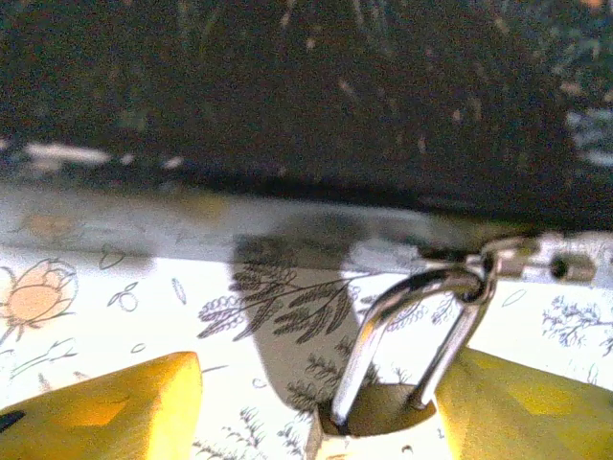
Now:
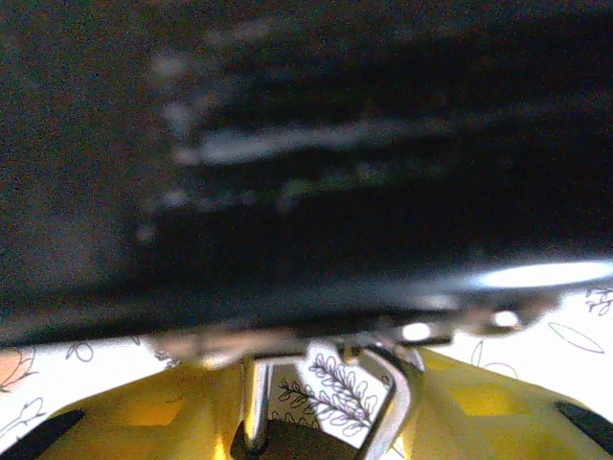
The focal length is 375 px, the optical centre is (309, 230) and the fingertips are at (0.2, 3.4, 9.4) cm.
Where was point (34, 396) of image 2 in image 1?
[66, 336]
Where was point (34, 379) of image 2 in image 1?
[68, 320]
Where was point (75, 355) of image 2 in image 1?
[118, 303]
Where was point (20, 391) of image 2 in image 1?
[52, 329]
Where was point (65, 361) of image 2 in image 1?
[106, 308]
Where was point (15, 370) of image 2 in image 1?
[52, 307]
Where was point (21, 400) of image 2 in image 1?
[51, 338]
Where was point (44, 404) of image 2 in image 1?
[75, 345]
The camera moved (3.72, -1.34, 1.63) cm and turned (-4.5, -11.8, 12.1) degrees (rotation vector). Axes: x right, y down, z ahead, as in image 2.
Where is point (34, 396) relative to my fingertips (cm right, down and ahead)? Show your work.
In image 1: (66, 336)
Lens distortion: small
Without the rotation = (66, 336) rotated by (4.5, 11.8, -12.1) degrees = (188, 332)
Disparity in x = 188 - 34 = 154 px
Pixels from centre = 188 - 309 = -121 px
Depth = (focal length × move right - pixels from centre × move ahead) / disparity = (375 × 3.72 - (-121) × 1.63) / 154 = (1395 - (-197.23)) / 154 = 1592.23 / 154 = 10.3 cm
Right of the camera ≈ -7.7 cm
Down from the camera ≈ 4.7 cm
From the fingertips = (right, down, depth) - fingertips = (-7.7, 4.7, 10.3) - (0.2, 3.4, 9.4) = (-7.9, 1.3, 0.9) cm
Would the fingertips close on that exact spot? no
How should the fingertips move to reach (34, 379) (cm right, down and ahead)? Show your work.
In image 1: (68, 320)
Lens distortion: small
Without the rotation = (68, 320) rotated by (4.5, 11.8, -12.1) degrees = (186, 318)
Disparity in x = 186 - 34 = 152 px
Pixels from centre = 186 - 309 = -123 px
Depth = (focal length × move right - pixels from centre × move ahead) / disparity = (375 × 3.72 - (-123) × 1.63) / 152 = (1395 - (-200.49)) / 152 = 1595.49 / 152 = 10.5 cm
Right of the camera = (x - centre x) × depth / focal length = (34 - 309) × 10.5 / 375 = -7.7 cm
Down from the camera = (y - centre y) × depth / focal length = (379 - 230) × 10.5 / 375 = 4.2 cm
From the fingertips = (right, down, depth) - fingertips = (-7.7, 4.2, 10.5) - (0.2, 3.4, 9.4) = (-7.9, 0.8, 1.1) cm
Would the fingertips close on that exact spot? no
